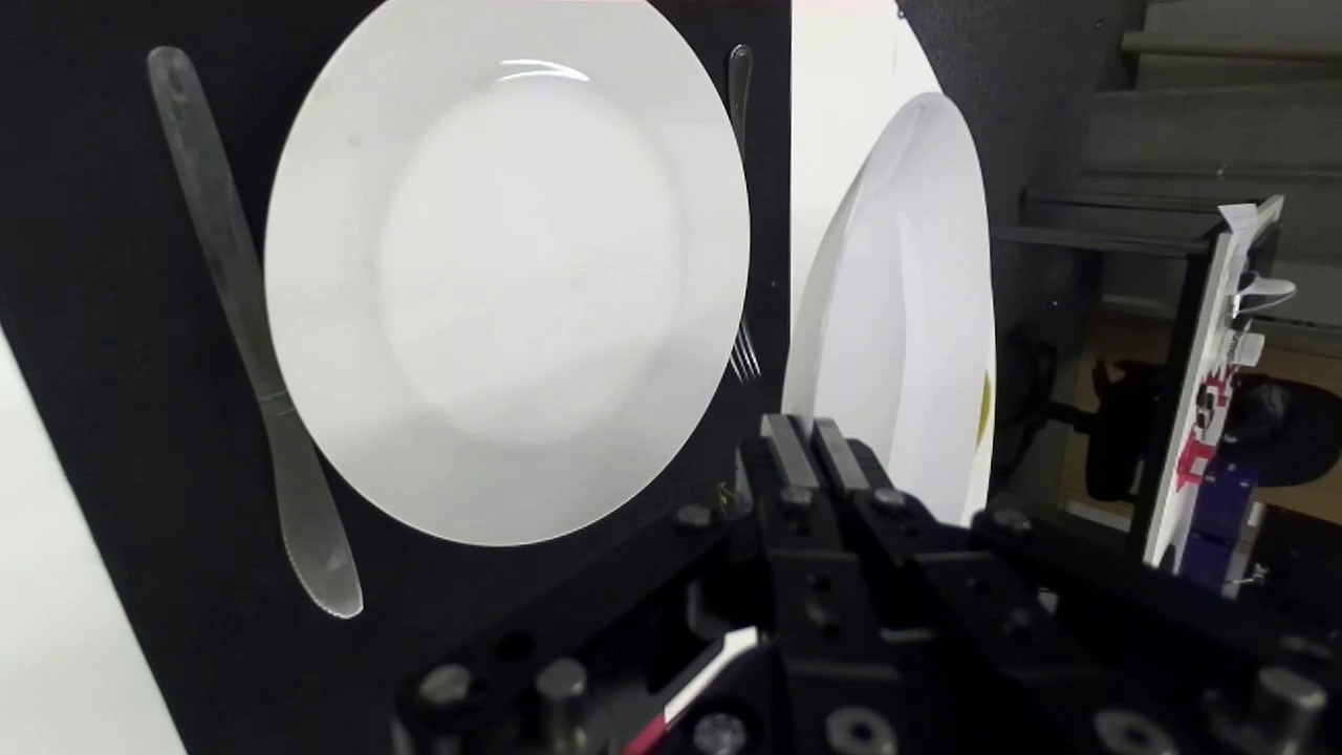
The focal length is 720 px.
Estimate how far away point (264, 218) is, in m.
0.246
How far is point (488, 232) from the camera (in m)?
0.297
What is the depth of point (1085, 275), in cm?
327.6
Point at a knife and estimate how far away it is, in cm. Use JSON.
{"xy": [309, 517], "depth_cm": 27.9}
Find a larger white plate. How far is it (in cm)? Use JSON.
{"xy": [510, 223], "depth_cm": 30.4}
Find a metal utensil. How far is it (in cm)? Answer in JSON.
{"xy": [742, 59], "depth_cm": 38.5}
